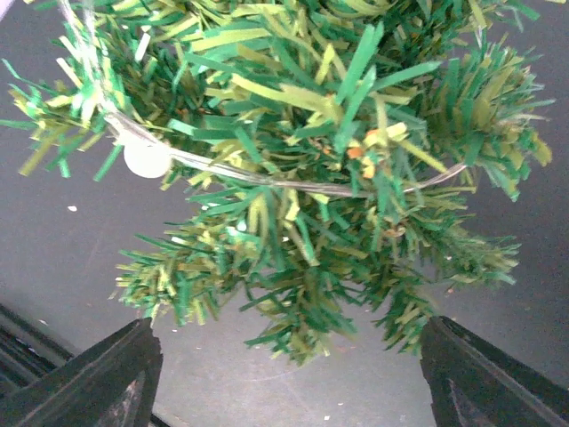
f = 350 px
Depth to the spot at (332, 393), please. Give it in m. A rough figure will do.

0.28 metres

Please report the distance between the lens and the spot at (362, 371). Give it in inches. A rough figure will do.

11 inches

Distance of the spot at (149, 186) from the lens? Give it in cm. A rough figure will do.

35 centimetres

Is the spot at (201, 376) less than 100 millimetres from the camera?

no

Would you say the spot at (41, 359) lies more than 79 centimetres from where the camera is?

no

